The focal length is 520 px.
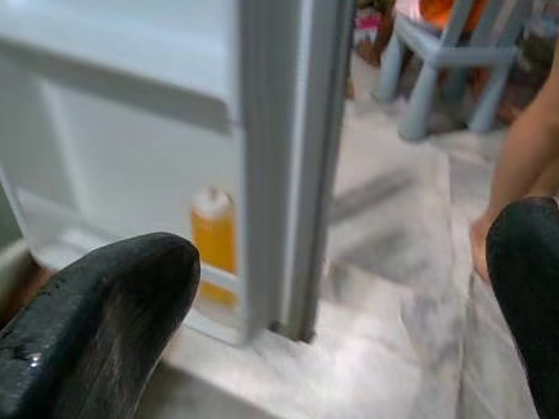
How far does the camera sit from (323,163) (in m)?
0.524

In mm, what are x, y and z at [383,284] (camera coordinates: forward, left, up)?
(1121, -223, -160)

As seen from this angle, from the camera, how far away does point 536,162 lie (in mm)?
1037

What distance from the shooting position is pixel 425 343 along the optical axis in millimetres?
1010

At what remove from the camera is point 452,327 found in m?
1.045

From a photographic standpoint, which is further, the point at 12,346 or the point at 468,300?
the point at 468,300

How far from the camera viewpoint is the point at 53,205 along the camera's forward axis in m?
0.677

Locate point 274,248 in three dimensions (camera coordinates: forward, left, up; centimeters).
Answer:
(57.4, 0.5, -4.2)

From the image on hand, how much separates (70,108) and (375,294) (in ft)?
2.372

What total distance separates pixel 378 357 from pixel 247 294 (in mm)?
497

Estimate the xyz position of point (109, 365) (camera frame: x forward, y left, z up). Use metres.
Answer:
(0.074, 0.023, -0.022)

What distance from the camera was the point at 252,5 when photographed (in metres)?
0.385

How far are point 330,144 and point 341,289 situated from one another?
25.06 inches

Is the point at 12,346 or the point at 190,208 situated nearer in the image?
the point at 12,346

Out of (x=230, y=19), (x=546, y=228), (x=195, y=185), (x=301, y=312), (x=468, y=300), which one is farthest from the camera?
(x=468, y=300)

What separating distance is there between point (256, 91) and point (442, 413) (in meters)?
0.718

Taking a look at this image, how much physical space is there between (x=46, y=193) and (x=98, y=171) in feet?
0.271

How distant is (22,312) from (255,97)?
376mm

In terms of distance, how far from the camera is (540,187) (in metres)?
1.169

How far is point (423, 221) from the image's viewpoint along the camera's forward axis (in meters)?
1.297

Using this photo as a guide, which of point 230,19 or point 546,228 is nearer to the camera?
point 546,228

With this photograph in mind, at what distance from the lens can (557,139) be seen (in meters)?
0.988

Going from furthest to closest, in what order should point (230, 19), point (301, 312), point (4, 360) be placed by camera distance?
point (301, 312), point (230, 19), point (4, 360)
